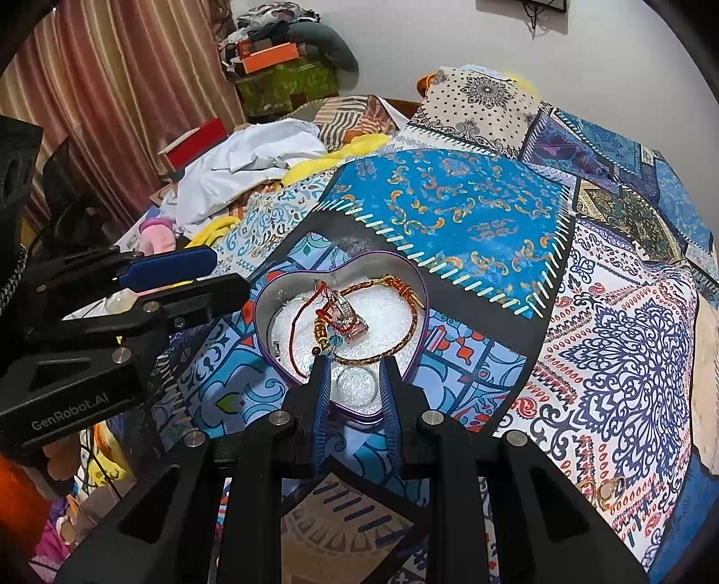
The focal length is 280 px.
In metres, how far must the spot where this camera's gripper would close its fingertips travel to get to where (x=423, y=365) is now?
0.053

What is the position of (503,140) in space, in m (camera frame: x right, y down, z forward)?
(0.264, -0.272, 0.372)

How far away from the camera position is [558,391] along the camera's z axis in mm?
104

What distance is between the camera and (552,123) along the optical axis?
14.19 inches

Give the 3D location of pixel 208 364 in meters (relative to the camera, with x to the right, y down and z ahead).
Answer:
(-0.100, 0.047, 0.174)

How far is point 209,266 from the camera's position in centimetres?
14.6

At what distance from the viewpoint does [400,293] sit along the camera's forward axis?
0.168 metres

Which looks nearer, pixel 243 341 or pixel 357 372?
pixel 357 372

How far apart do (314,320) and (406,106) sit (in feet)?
2.926

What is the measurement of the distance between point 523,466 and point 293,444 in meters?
0.064

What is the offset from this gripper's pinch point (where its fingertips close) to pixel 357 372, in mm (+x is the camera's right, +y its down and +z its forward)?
(3, 3, 13)

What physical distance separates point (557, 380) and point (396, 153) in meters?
0.251

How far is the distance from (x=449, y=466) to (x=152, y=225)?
2.310 ft

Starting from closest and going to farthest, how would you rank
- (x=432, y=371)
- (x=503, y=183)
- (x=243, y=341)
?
(x=432, y=371) → (x=243, y=341) → (x=503, y=183)

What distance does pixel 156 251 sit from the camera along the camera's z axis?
1.603 ft

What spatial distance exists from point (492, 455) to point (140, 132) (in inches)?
71.66

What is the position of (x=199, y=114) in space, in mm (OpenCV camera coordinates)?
(-898, -1087, 1199)

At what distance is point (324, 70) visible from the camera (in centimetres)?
118.8

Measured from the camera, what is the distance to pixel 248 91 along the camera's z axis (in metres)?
1.189

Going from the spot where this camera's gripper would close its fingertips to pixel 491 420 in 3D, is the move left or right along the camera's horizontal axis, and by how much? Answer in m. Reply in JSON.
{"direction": "right", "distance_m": 0.066}

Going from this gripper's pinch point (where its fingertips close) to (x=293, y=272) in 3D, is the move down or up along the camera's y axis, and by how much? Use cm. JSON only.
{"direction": "up", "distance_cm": 5.2}

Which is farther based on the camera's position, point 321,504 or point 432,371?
point 432,371

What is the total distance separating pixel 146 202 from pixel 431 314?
1714mm

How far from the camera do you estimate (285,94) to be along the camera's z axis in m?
1.122

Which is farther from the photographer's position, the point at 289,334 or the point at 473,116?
the point at 473,116

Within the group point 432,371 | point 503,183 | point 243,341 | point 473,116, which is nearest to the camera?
point 432,371

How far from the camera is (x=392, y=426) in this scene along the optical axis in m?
0.080
